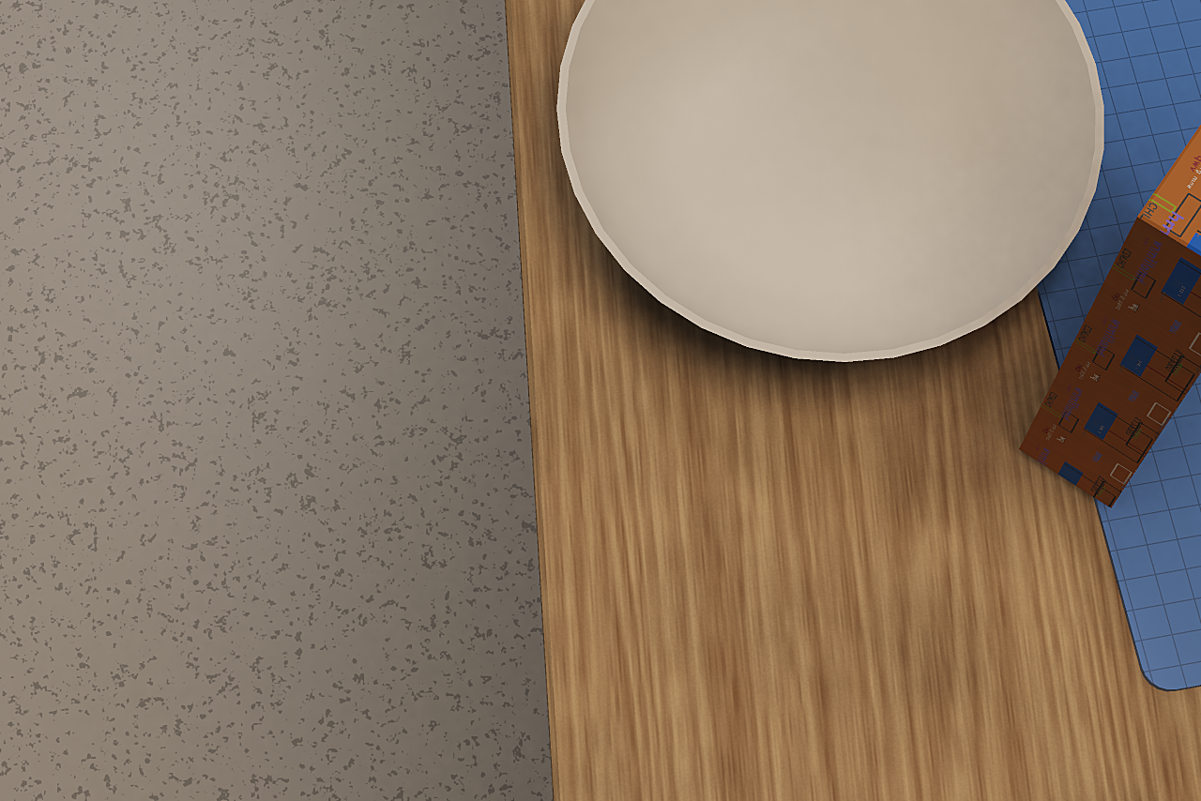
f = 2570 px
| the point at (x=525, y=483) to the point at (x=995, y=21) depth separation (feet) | 2.1 |
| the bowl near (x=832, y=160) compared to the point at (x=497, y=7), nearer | bowl near (x=832, y=160) |
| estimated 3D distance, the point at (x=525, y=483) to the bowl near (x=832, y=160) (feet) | 2.2 |
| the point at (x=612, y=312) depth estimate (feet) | 2.9 |
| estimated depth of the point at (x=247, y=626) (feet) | 5.0 |
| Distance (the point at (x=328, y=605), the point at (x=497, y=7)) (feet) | 1.4 |
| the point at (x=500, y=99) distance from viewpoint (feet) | 5.4 |
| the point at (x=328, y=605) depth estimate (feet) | 5.0 |
